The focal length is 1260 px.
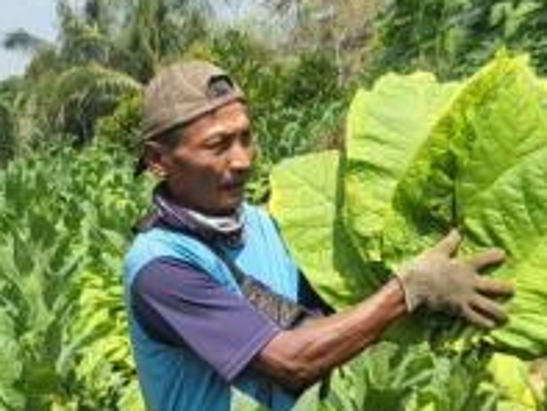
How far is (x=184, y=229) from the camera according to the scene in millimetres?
2246

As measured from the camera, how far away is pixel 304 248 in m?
2.04

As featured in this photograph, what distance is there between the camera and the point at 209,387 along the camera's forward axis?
2311mm

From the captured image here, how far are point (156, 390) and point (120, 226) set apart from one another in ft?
18.4

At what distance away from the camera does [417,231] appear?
6.07ft

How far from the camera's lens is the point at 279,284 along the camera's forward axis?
242 cm

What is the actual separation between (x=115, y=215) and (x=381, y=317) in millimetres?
6534

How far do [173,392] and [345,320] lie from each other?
56 centimetres

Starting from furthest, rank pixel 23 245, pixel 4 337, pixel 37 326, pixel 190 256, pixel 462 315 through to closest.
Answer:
pixel 23 245
pixel 37 326
pixel 4 337
pixel 190 256
pixel 462 315

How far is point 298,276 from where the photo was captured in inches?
97.7

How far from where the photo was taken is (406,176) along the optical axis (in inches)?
71.5

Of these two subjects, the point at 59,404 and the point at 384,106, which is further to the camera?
the point at 59,404

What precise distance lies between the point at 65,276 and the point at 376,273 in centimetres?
341

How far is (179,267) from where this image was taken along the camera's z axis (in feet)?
7.14

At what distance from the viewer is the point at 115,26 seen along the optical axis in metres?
37.3

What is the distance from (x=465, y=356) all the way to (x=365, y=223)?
0.54m

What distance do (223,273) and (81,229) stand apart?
5983 mm

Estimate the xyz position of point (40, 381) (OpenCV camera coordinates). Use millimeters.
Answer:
(-643, 486, 3439)

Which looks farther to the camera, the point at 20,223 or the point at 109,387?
the point at 20,223

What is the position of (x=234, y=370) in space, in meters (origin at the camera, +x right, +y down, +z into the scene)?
(-0.07, 0.28, 2.10)

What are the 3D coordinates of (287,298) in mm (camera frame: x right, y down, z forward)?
(25, 172, 2320)

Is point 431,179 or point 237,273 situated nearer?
point 431,179

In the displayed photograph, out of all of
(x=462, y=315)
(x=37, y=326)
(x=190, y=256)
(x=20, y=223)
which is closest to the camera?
(x=462, y=315)
